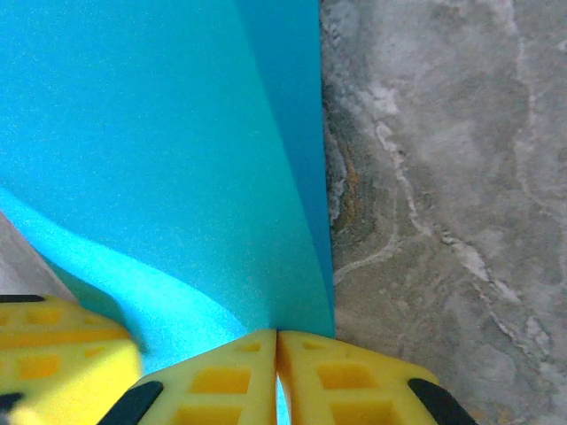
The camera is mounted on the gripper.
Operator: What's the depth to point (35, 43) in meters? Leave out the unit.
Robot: 0.087
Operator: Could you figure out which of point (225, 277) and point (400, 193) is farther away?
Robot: point (225, 277)
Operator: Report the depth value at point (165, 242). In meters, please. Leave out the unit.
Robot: 0.096
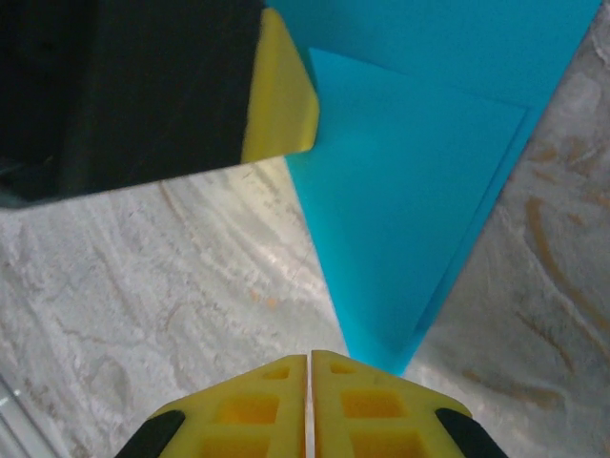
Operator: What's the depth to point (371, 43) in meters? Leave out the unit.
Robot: 0.106
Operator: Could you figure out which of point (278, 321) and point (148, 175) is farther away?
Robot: point (278, 321)
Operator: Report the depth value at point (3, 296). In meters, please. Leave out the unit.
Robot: 0.236
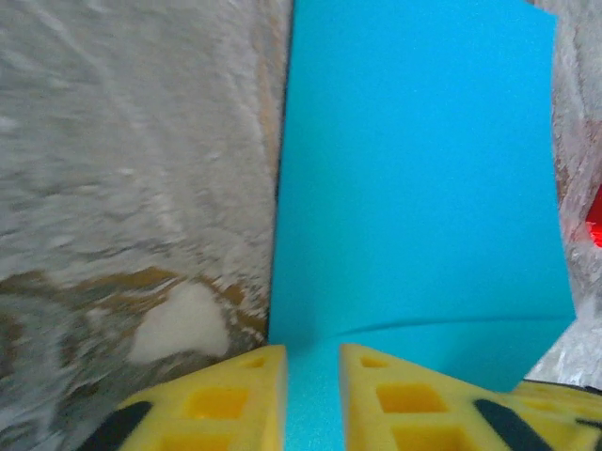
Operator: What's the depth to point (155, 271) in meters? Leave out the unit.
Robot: 0.071
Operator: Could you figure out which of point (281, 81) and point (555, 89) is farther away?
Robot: point (555, 89)
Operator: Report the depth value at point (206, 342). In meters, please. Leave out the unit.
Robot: 0.082
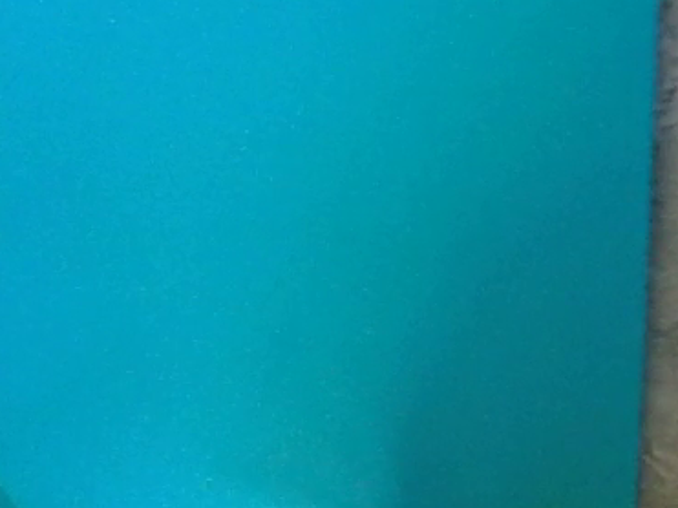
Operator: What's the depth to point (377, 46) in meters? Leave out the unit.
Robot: 0.082
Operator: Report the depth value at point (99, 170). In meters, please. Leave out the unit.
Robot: 0.112
